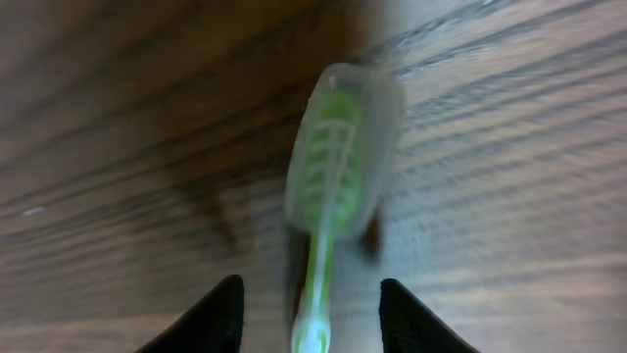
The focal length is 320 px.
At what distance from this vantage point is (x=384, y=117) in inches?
3.15

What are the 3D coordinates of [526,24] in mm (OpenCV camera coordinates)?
(48, -35, 72)

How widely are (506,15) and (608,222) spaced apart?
73mm

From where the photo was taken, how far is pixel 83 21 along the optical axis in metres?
0.075

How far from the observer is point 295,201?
0.093 m

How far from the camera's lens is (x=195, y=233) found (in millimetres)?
103

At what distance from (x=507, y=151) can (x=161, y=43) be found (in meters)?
0.094

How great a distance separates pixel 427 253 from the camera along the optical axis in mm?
104

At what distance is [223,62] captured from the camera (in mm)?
78

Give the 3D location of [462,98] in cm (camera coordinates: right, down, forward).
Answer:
(3.7, -2.0, 8.0)

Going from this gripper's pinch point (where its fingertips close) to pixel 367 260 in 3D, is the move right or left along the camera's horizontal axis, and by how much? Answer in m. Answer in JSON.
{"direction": "right", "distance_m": 0.018}

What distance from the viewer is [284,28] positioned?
0.243 ft

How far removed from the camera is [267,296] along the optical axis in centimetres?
11.5

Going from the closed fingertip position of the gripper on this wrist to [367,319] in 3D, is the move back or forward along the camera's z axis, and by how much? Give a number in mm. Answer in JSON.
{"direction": "forward", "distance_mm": 24}

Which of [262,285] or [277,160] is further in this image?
[262,285]

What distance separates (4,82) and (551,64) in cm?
13.8

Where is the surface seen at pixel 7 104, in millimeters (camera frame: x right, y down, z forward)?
(-83, -20, 85)

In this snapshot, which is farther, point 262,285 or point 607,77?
point 262,285

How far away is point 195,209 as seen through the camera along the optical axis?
98 millimetres

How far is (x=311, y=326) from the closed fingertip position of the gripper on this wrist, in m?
0.023

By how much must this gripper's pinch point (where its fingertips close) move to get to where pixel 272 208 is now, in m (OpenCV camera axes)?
(-0.012, -0.024, 0.002)

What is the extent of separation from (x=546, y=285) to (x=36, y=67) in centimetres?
16.7

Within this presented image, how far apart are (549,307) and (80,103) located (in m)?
0.164

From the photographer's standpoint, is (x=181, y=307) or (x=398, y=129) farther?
(x=181, y=307)

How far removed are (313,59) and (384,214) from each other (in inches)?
1.93
